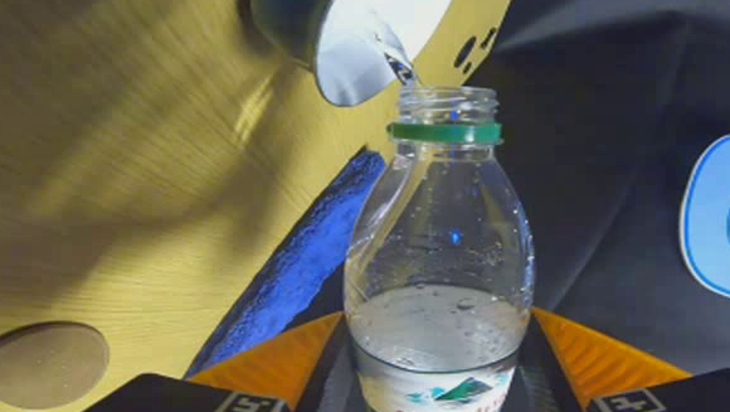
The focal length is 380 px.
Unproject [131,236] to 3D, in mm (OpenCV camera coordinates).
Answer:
(-101, 16, 136)

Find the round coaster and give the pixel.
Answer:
(42, 363)

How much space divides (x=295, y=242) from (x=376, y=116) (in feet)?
0.433

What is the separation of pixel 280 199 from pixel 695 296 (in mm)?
476

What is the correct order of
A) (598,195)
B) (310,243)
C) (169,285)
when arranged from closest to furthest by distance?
1. (169,285)
2. (310,243)
3. (598,195)

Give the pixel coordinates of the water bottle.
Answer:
(441, 256)

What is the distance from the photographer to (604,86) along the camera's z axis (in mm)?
440

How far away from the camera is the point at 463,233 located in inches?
4.11

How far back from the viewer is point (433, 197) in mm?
106

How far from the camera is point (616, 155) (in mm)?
435

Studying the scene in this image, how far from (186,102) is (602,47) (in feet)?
1.805

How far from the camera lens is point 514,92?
1.680ft

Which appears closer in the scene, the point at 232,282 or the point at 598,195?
the point at 232,282

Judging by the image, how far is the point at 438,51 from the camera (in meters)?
0.338

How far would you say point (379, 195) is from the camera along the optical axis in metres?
0.117

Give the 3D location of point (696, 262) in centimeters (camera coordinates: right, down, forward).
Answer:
(40.6, 9.2, 33.2)

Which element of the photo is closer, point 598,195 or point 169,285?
point 169,285

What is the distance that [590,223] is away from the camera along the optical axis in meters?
0.406

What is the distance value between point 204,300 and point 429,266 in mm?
184
